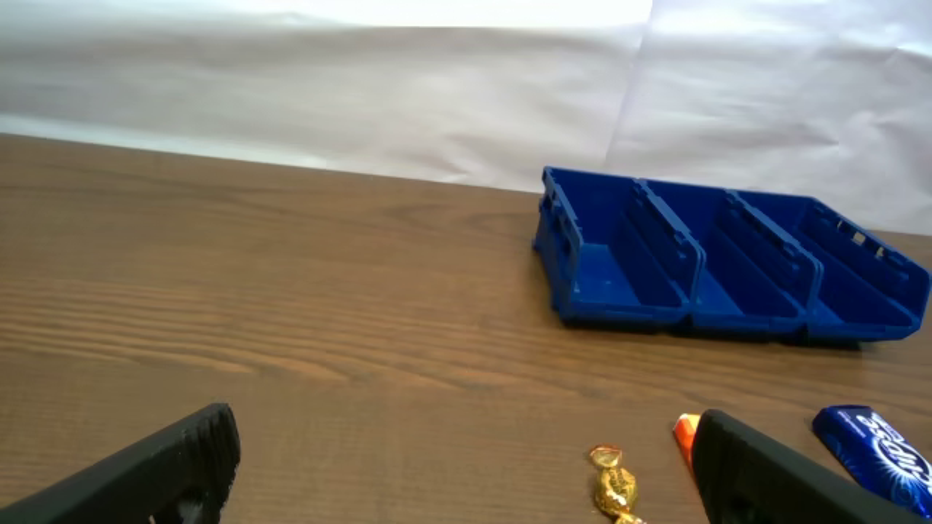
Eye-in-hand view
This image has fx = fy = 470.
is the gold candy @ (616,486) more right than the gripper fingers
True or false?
true
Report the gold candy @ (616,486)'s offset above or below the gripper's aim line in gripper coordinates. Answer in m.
0.155m down
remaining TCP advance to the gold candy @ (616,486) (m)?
0.114m
